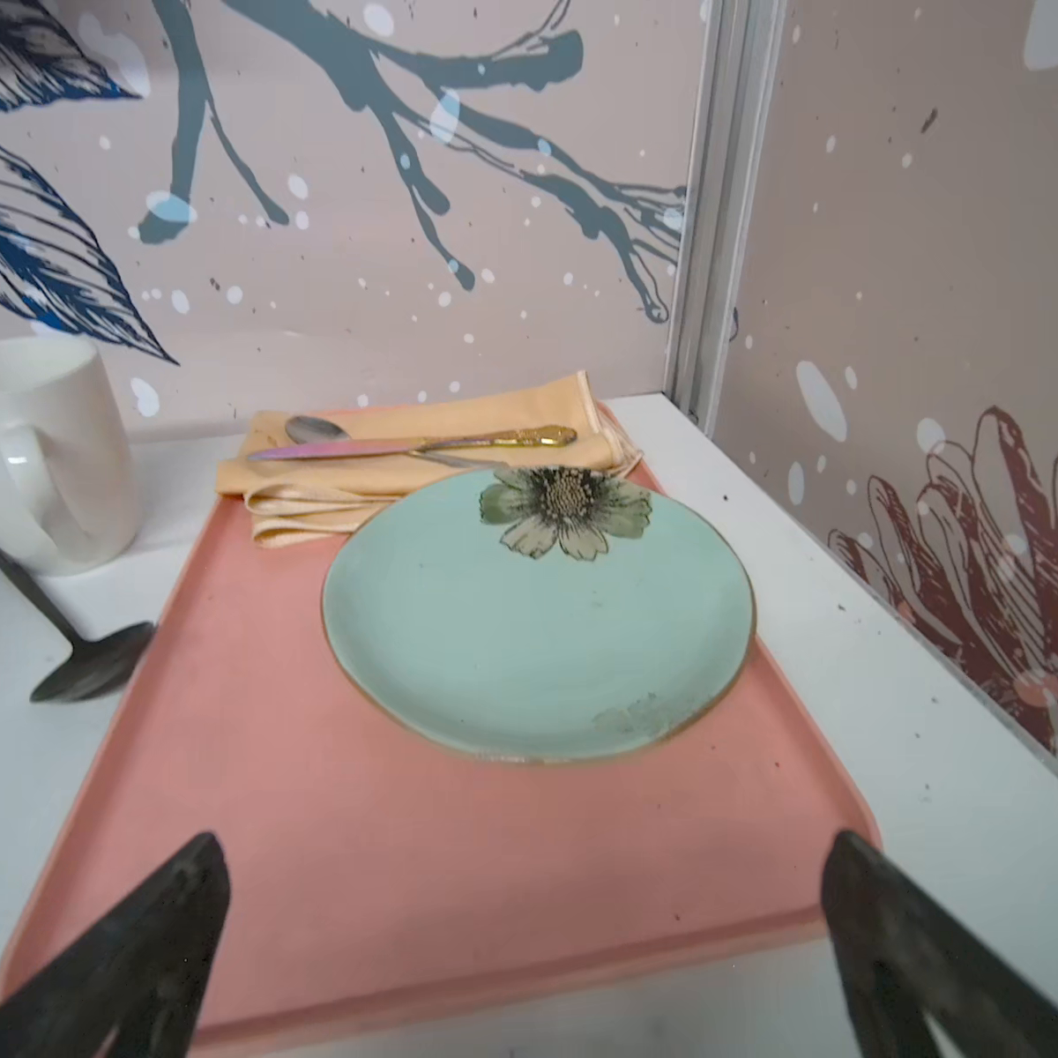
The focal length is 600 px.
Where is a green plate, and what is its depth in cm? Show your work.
Location: (536, 633)
Opposite edges: (325, 622), (755, 607)
Size in the image = √((755 - 325)² + (622 - 607)²) = 430 px
Physical size ≈ 19.0 cm
Distance = focal length · physical size / size in the image = 600 · 19.0 / 430 = 26.5 cm
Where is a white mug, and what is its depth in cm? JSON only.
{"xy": [21, 448], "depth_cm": 25.2}
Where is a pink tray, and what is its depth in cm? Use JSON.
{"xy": [416, 881], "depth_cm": 19.5}
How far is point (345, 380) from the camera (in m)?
0.500
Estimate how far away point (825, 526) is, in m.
0.430
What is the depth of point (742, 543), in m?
0.350
